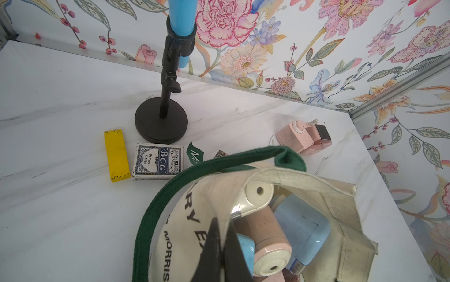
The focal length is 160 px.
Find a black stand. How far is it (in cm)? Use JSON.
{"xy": [161, 126], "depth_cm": 33.7}
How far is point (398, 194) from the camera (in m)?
0.612
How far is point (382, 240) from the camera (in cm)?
46.1
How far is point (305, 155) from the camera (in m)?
0.478
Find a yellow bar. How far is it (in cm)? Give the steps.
Pixel: (116, 151)
Edges: (112, 130), (121, 180)
Apparent span = sqrt((121 - 112)^2 + (180 - 130)^2) = 51 px
Physical span ≈ 9.2 cm
Distance from the camera = focal length * physical span / apparent span = 160 * 9.2 / 51 = 28.9 cm
